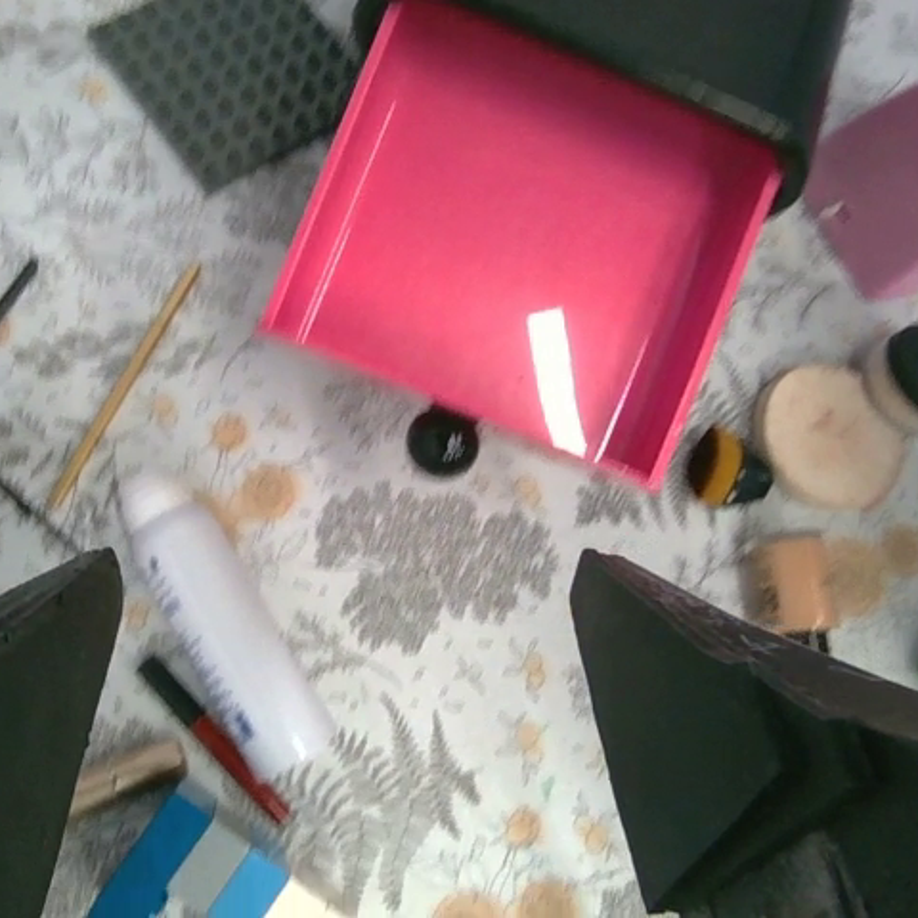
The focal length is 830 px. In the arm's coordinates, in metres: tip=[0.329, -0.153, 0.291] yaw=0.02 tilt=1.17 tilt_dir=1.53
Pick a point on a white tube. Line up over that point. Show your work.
White tube: at (262, 702)
Where the gripper would land: (273, 656)
Error right in the image ≈ -0.004 m
Error up in the image ≈ -0.021 m
Image right, in the arm's axes = (cos(yaw), sin(yaw)) = (cos(0.02), sin(0.02)) = (1.000, 0.020)
Image up, in the arm's axes = (-sin(yaw), cos(yaw)) = (-0.020, 1.000)
Move = error right · image right + error up · image up = -0.004 · (1.000, 0.020) + (-0.021) · (-0.020, 1.000) = (-0.004, -0.021) m
Target = tip + move = (0.329, -0.153) + (-0.004, -0.021) = (0.325, -0.174) m
Length of the move = √((-0.004)² + (-0.021)²) = 0.021 m
Already lined up (within 0.02 m)? 0.021 ≥ 0.02, so no
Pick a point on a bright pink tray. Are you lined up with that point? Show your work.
Bright pink tray: at (538, 209)
Where the gripper would land: (273, 656)
Error right in the image ≈ 0.103 m
Error up in the image ≈ 0.183 m
Image right, in the arm's axes = (cos(yaw), sin(yaw)) = (cos(0.02), sin(0.02)) = (1.000, 0.020)
Image up, in the arm's axes = (-sin(yaw), cos(yaw)) = (-0.020, 1.000)
Move = error right · image right + error up · image up = 0.103 · (1.000, 0.020) + 0.183 · (-0.020, 1.000) = (0.099, 0.185) m
Target = tip + move = (0.329, -0.153) + (0.099, 0.185) = (0.428, 0.032) m
Length of the move = √(0.099² + 0.185²) = 0.210 m
Lined up (within 0.02 m)? 0.210 ≥ 0.02, so no
